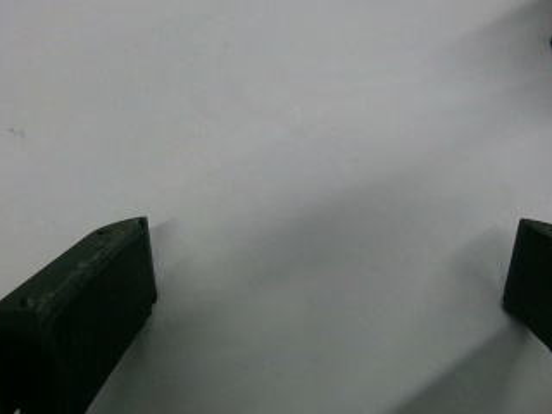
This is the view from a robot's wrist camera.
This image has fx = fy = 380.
**Question:** What is the distance between the camera and the spot at pixel 521,35? No need to be exact.
**Answer:** 14 cm

**Question:** what depth is the spot at pixel 447,94 at
No need to be exact.
**Answer:** 12 cm

**Question:** Distance of the spot at pixel 118,295 from camera < 6 cm? Answer yes or no.
**Answer:** no

**Question:** Could you check which is nearer to the camera, the spot at pixel 112,311 or the spot at pixel 483,144?
**Answer:** the spot at pixel 112,311

**Question:** Which has the lower depth value, the spot at pixel 197,47 or the spot at pixel 428,247?
**Answer:** the spot at pixel 428,247

**Question:** Find the distance between the spot at pixel 428,247 and the spot at pixel 447,94. No need to be exact.
**Answer:** 6 cm

